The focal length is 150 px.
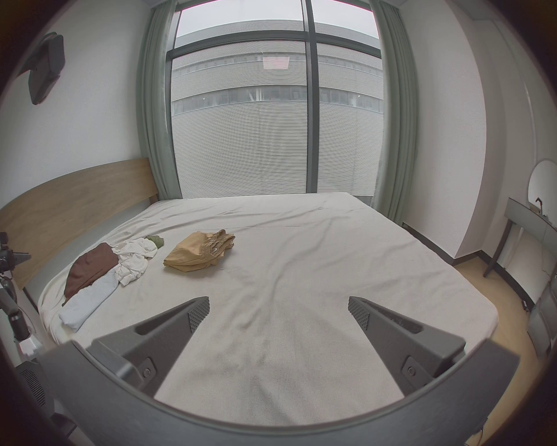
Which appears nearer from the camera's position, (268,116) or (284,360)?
(284,360)

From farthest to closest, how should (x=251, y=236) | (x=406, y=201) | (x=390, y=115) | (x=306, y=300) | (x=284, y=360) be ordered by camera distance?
(x=406, y=201)
(x=390, y=115)
(x=251, y=236)
(x=306, y=300)
(x=284, y=360)

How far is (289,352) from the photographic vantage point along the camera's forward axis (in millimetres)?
248

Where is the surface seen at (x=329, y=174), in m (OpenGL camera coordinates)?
(0.502, 0.475, -1.371)

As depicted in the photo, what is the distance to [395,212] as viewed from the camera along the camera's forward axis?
1.37 m

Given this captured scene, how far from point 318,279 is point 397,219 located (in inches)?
60.27

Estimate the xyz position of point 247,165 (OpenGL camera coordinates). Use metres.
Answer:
(-0.299, 0.570, -1.390)

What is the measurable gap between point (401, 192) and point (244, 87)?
1.88 m

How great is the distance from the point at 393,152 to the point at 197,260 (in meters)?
1.73

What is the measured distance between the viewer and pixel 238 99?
1.13 metres

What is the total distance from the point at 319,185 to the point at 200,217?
42.82 inches

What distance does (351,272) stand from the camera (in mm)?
447

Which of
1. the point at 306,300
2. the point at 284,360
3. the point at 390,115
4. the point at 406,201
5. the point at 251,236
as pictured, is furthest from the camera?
the point at 406,201

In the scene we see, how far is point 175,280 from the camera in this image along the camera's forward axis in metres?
0.43

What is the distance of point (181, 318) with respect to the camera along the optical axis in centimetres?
6.0

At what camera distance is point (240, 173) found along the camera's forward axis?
4.640 feet

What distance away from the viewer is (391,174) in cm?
122.1

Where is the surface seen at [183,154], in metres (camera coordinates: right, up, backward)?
(-0.968, 0.707, -1.299)

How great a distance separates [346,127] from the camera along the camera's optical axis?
117.8 centimetres

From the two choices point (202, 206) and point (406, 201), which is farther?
point (406, 201)

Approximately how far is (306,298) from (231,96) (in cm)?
165.6

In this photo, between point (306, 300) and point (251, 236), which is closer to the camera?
point (306, 300)

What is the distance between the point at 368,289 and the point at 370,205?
136.7cm
